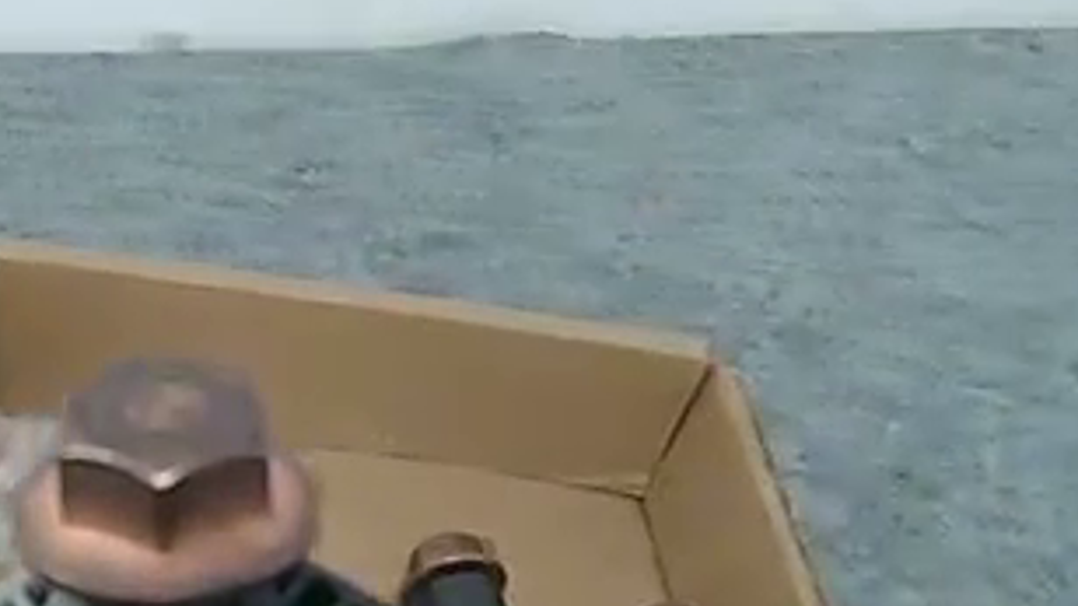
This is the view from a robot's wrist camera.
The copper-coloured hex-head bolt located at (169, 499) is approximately 1.9 centimetres in width.
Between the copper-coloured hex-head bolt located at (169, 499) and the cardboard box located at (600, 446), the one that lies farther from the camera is the cardboard box.
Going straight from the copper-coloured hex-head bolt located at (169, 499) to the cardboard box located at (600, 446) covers 24.9 centimetres.
